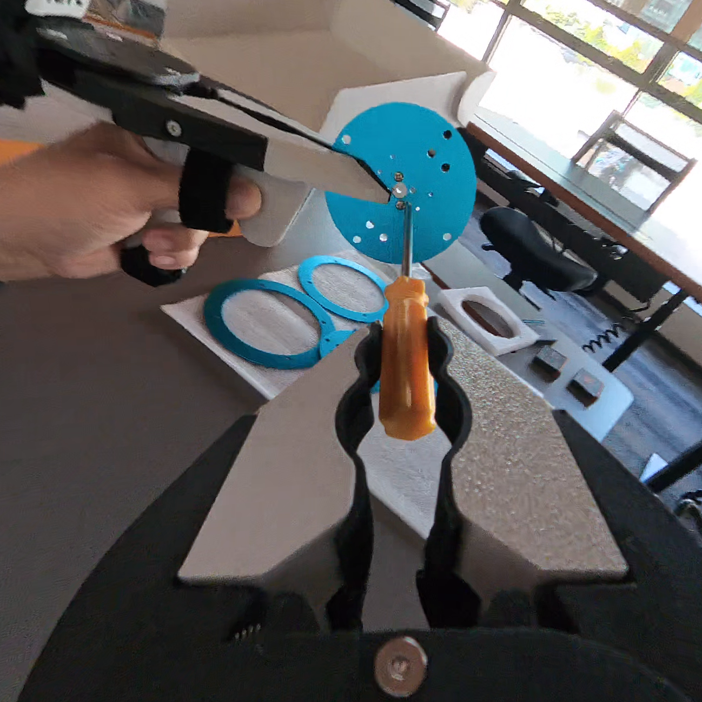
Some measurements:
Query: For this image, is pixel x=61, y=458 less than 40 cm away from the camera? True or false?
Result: true
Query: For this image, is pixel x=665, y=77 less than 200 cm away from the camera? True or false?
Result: false
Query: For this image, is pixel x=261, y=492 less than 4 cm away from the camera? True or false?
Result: false
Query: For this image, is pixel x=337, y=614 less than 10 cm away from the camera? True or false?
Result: false
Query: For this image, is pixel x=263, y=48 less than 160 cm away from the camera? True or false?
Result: true
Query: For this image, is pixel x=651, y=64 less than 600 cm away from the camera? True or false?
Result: true
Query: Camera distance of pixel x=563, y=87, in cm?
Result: 315.4 cm
